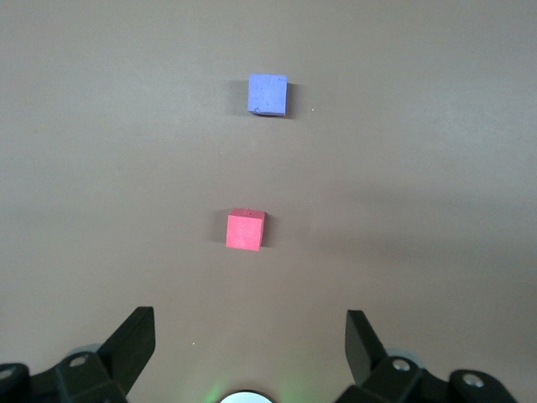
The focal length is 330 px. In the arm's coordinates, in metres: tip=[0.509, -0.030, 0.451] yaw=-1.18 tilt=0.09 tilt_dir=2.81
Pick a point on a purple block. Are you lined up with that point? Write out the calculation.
Purple block: pixel (267, 88)
Going straight down, the gripper lands at: (279, 201)
Offset right in the picture ~ -0.014 m
Offset up in the picture ~ 0.192 m
Picture right, in the arm's axes = (cos(yaw), sin(yaw)) = (cos(-1.18), sin(-1.18)) = (0.381, -0.925)
Picture up, in the arm's axes = (-sin(yaw), cos(yaw)) = (0.925, 0.381)
Move = offset right * picture right + offset up * picture up = -0.014 * (0.381, -0.925) + 0.192 * (0.925, 0.381) = (0.172, 0.086) m
Target = tip + move = (0.509, -0.030) + (0.172, 0.086) = (0.681, 0.056) m
Length of the move = sqrt(0.172**2 + 0.086**2) = 0.192 m
Lined up (within 0.02 m)? 0.192 >= 0.02, so no
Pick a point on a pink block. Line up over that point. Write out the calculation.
Pink block: pixel (245, 222)
Going straight down, the gripper lands at: (279, 201)
Offset right in the picture ~ -0.058 m
Offset up in the picture ~ -0.027 m
Picture right, in the arm's axes = (cos(yaw), sin(yaw)) = (cos(-1.18), sin(-1.18)) = (0.381, -0.925)
Picture up, in the arm's axes = (-sin(yaw), cos(yaw)) = (0.925, 0.381)
Move = offset right * picture right + offset up * picture up = -0.058 * (0.381, -0.925) + (-0.027) * (0.925, 0.381) = (-0.047, 0.043) m
Target = tip + move = (0.509, -0.030) + (-0.047, 0.043) = (0.462, 0.013) m
Length of the move = sqrt((-0.047)**2 + 0.043**2) = 0.064 m
Already lined up (within 0.02 m)? 0.064 >= 0.02, so no
